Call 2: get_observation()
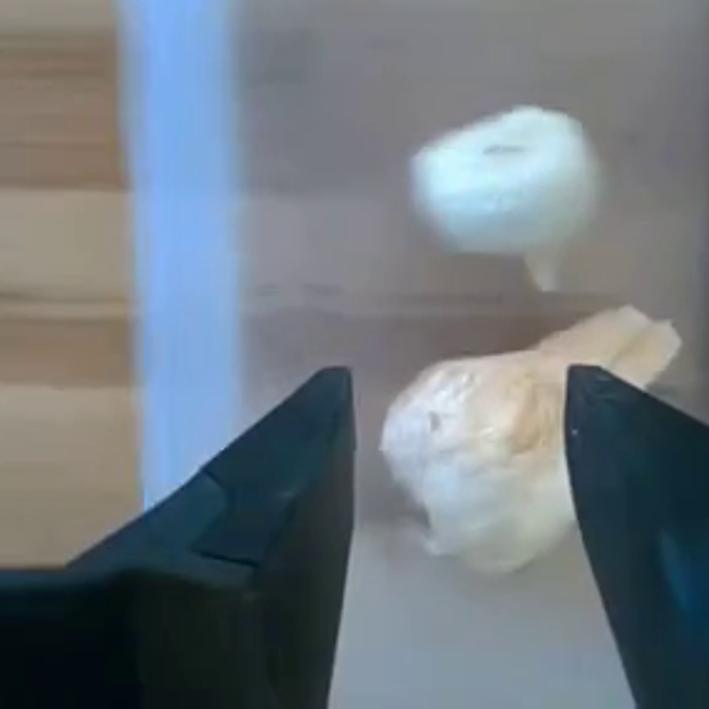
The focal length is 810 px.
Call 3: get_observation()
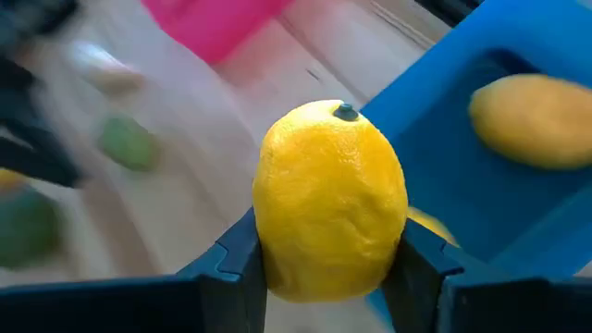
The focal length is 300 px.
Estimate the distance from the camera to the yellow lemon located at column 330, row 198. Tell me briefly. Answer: 2.9 in from the camera.
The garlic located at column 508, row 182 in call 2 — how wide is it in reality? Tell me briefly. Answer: 1.6 in wide.
